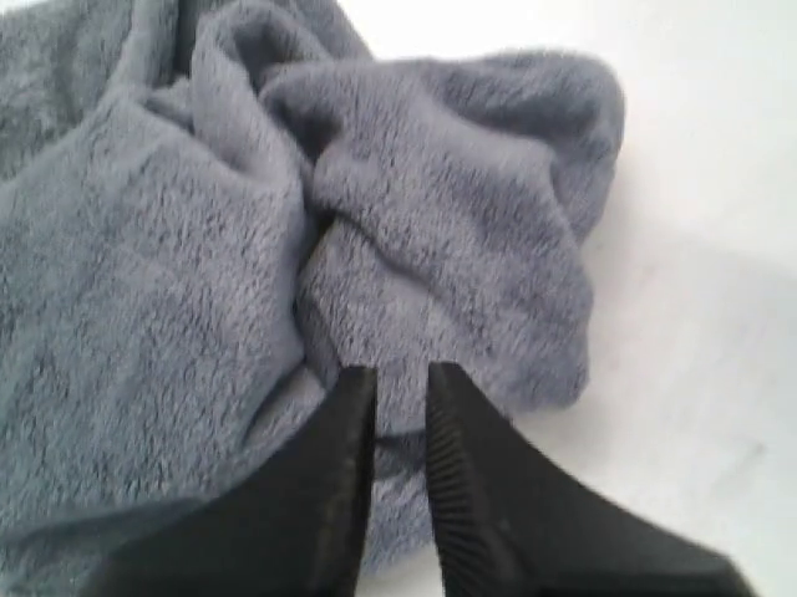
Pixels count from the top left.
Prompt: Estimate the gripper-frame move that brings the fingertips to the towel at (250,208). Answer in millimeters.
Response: left by 47 mm, then up by 23 mm, then forward by 84 mm

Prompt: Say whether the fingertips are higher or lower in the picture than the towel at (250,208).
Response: lower

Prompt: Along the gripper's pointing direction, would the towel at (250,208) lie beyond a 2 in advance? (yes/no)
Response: yes

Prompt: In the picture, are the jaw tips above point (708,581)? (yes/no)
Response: yes

